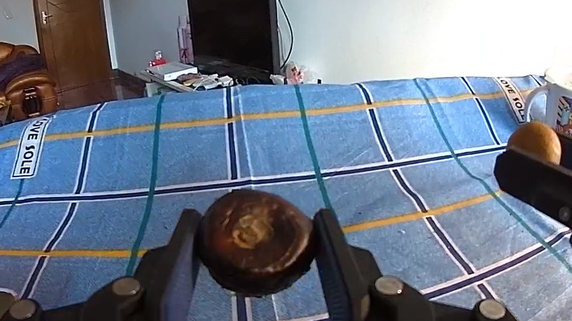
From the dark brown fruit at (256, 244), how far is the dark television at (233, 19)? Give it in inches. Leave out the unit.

69.4

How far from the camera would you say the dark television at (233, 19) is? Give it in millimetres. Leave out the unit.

1754

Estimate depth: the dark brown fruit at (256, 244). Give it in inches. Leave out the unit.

4.0

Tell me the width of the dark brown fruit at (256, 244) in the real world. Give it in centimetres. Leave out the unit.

3.6

